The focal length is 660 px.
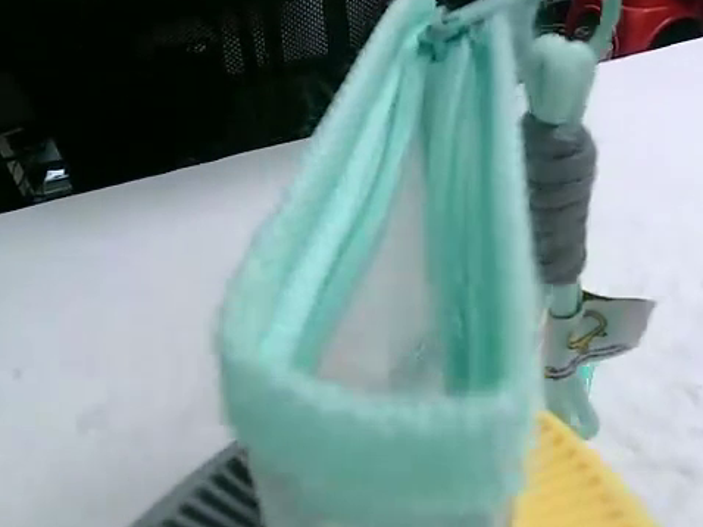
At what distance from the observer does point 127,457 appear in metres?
0.31

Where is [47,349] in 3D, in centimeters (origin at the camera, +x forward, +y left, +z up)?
(36.8, 16.6, -4.7)

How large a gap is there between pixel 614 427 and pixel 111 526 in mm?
223

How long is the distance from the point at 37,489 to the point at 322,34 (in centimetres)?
46.4

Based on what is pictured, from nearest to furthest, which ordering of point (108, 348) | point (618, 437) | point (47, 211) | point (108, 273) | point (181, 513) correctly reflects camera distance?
point (181, 513) < point (618, 437) < point (108, 348) < point (108, 273) < point (47, 211)

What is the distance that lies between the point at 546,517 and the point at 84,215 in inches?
16.98

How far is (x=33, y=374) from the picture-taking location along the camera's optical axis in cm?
35.5

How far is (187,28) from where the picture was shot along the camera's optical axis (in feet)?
1.88

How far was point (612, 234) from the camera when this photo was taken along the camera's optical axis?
0.40 meters

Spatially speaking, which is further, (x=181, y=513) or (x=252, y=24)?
(x=252, y=24)

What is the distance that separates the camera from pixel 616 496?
0.10 metres

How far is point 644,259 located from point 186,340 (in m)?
0.26

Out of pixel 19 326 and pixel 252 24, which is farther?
pixel 252 24

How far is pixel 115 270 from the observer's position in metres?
0.41

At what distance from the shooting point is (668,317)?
1.121 feet

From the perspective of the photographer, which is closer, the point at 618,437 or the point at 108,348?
the point at 618,437

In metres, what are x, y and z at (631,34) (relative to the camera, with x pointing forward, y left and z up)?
(1.544, -0.646, 0.527)

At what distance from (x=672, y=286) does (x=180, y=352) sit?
269 millimetres

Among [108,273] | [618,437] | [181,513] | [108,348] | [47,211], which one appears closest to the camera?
[181,513]

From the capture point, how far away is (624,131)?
0.48m

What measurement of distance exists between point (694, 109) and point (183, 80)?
0.43 meters

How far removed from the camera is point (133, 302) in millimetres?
391

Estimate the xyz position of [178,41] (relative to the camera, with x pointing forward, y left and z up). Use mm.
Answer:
(582, 148, 190)
